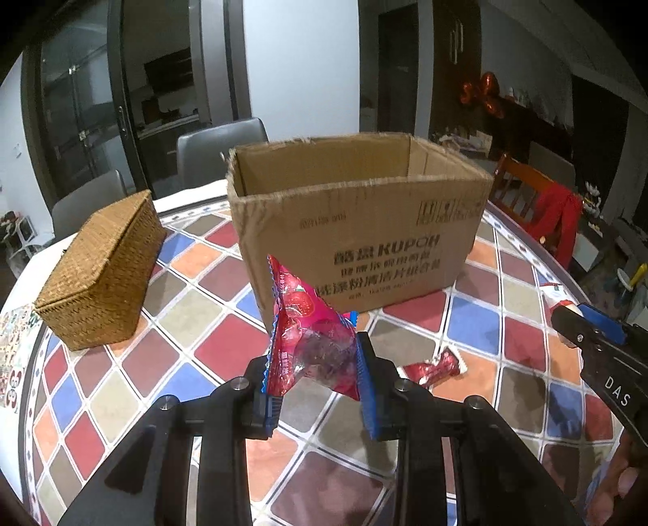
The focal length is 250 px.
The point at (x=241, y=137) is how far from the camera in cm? 84.1 cm
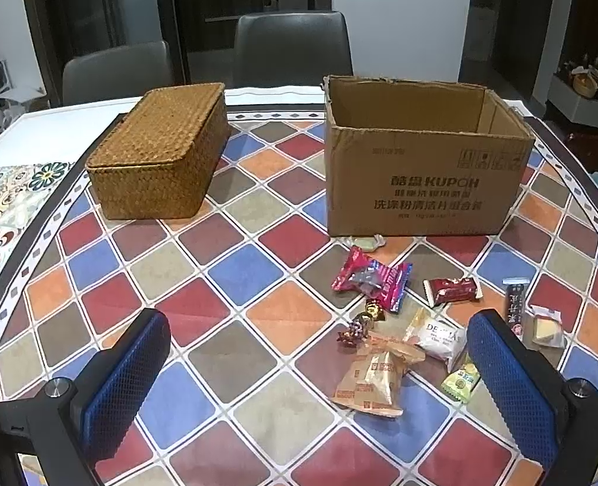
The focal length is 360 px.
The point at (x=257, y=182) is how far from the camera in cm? 52.7 cm
